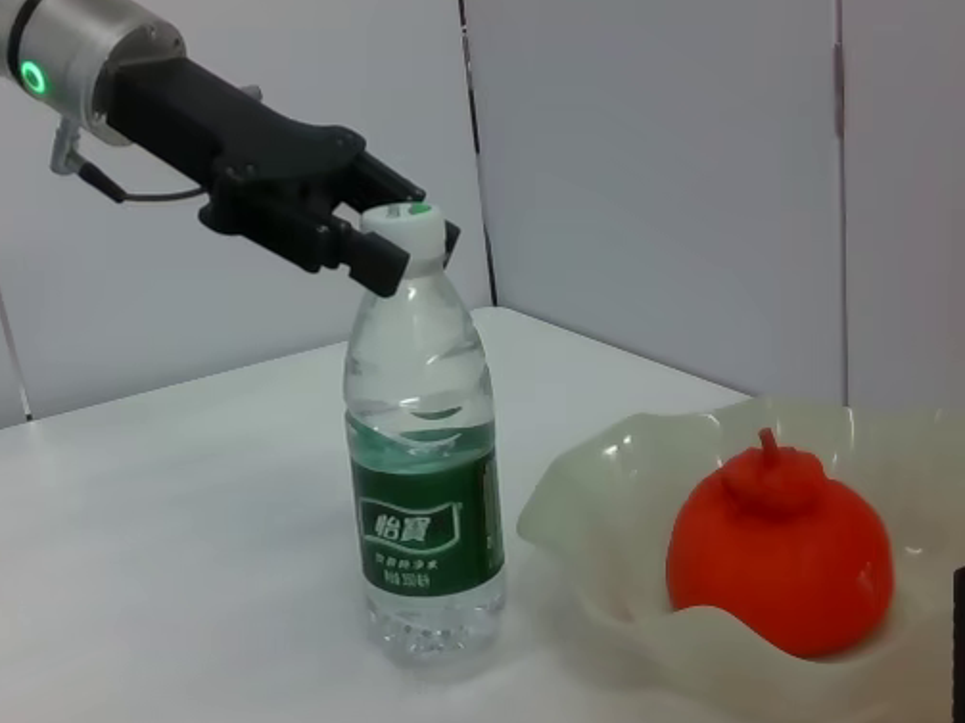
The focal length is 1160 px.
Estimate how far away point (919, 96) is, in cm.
55.5
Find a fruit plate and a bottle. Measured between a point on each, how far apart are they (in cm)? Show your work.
Fruit plate: at (605, 505), depth ≈ 52.3 cm
Bottle: at (417, 382), depth ≈ 45.2 cm
Difference across the image ≈ 10.4 cm
Depth difference = 52.3 − 45.2 = 7.1 cm
Distance = √(difference across the image² + depth difference²) = √(10.4² + 7.1²) = 12.6 cm
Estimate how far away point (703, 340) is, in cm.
75.5
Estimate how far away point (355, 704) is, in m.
0.470
